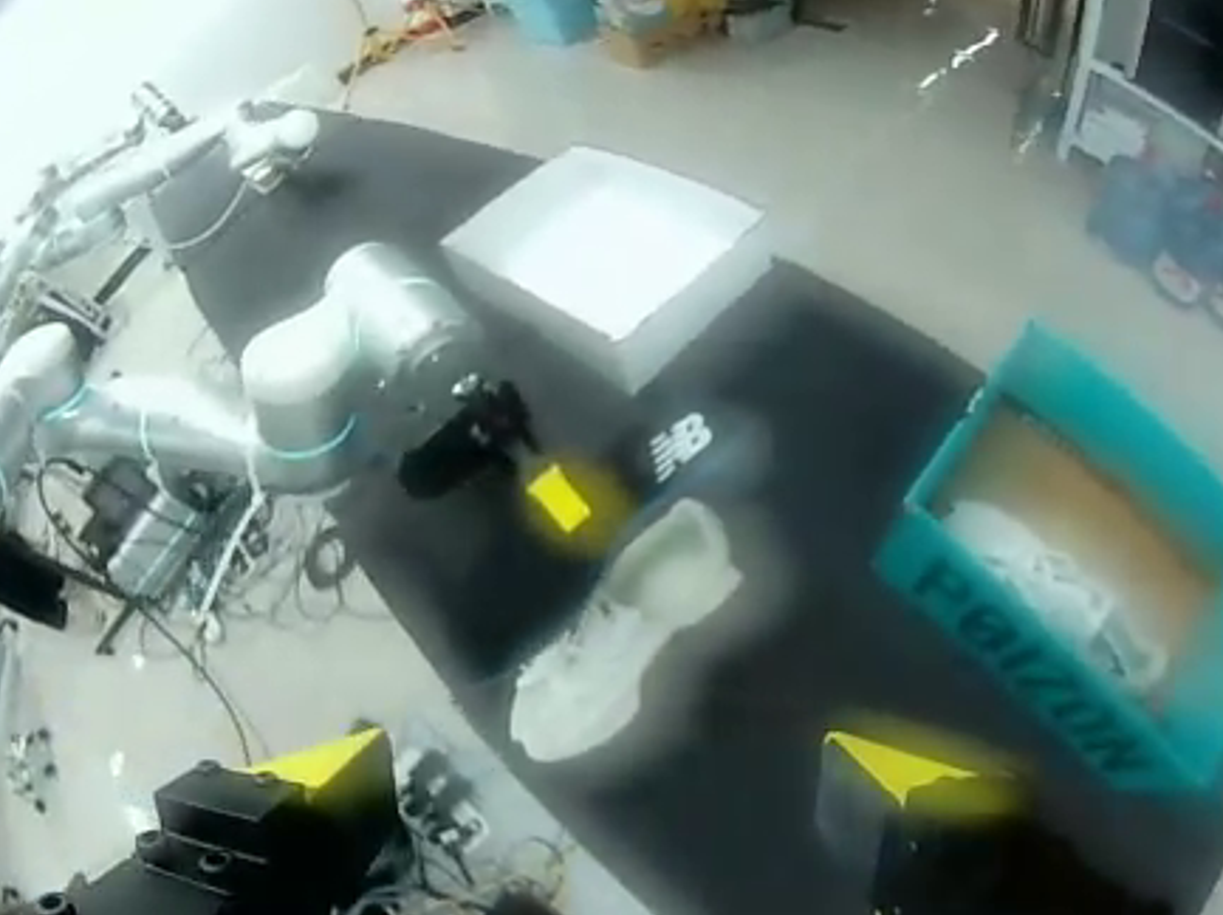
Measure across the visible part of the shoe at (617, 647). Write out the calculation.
True size ≈ 28.0 cm
Edge pixels: (528, 754), (720, 525)
Apparent size = √((720 - 528)² + (754 - 525)²) = 299 px
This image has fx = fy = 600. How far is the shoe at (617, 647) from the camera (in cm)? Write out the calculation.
Depth = focal length · true size / apparent size = 600 · 28.0 / 299 = 56.2 cm
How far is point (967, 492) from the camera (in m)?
0.578
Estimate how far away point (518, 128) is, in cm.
250.8
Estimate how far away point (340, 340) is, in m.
0.467
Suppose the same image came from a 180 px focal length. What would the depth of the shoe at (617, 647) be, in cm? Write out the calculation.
Depth = focal length · true size / apparent size = 180 · 28.0 / 299 = 16.9 cm
